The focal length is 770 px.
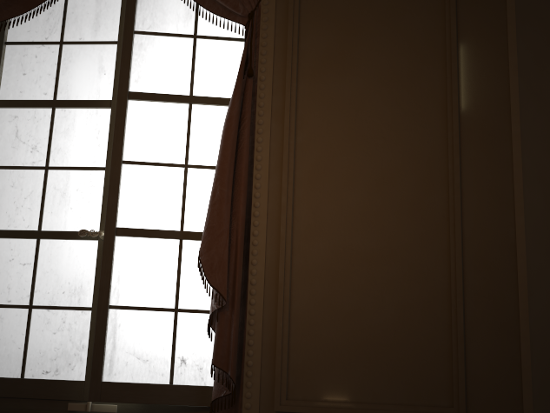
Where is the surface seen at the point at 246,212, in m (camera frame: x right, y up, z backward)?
(-0.12, -0.02, -3.18)

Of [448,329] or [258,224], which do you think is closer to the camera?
[448,329]

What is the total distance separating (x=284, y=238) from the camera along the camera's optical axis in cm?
300

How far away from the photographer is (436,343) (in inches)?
106

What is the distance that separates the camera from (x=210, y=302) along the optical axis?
10.7 ft

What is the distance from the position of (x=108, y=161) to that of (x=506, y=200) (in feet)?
5.73

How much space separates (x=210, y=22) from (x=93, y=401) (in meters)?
1.75

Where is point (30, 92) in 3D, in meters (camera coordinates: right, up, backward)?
(-1.15, 0.54, -3.59)

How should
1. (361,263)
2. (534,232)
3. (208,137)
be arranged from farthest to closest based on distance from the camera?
(208,137) > (361,263) > (534,232)

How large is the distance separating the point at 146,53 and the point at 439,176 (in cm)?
148

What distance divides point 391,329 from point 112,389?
1163 millimetres

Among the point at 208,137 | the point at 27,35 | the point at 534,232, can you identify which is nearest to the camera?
the point at 534,232

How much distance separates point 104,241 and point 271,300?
79 cm

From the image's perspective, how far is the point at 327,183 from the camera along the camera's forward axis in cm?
301

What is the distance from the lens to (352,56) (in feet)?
10.2

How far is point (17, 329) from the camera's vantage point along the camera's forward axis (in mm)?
3325

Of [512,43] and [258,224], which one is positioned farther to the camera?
[258,224]

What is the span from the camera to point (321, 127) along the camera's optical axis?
10.1ft

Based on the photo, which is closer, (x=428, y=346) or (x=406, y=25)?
(x=428, y=346)

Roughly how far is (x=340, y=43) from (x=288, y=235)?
0.82m

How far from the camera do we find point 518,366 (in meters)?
2.54

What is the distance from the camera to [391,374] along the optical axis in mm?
2741

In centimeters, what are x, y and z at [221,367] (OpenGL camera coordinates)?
(-20, -61, -291)
